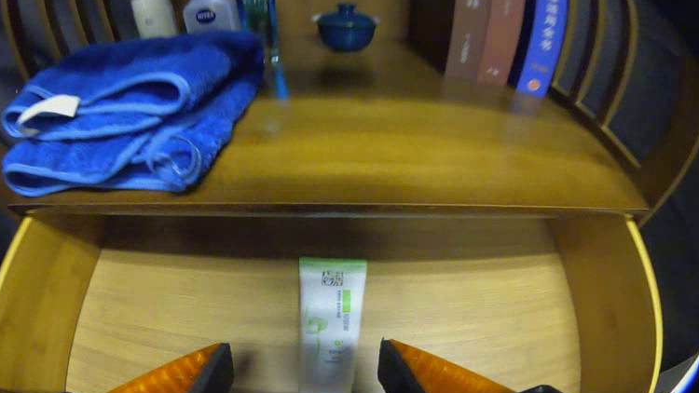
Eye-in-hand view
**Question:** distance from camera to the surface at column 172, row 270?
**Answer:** 9.2 in.

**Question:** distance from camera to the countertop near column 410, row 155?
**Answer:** 7.1 in.

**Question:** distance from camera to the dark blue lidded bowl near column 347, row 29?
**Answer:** 10.9 in.

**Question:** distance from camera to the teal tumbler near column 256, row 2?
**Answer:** 9.1 in.

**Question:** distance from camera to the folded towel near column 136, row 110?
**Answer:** 5.3 in.

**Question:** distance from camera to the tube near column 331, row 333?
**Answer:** 8.2 in.

